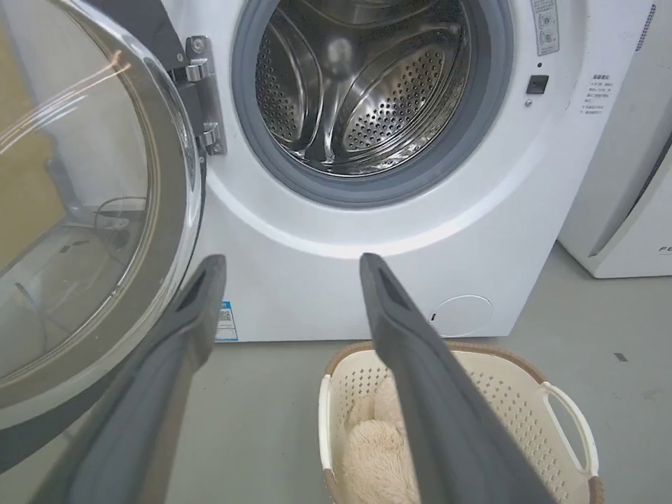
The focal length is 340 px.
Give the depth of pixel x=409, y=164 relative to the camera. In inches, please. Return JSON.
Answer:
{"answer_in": 19.8}
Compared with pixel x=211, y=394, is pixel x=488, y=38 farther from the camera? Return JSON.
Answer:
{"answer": false}
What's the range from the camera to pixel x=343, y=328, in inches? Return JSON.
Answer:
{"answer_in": 25.7}
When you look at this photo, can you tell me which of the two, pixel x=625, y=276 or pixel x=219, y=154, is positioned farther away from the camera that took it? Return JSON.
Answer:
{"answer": "pixel x=625, y=276"}
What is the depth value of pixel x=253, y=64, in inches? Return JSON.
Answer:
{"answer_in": 15.6}
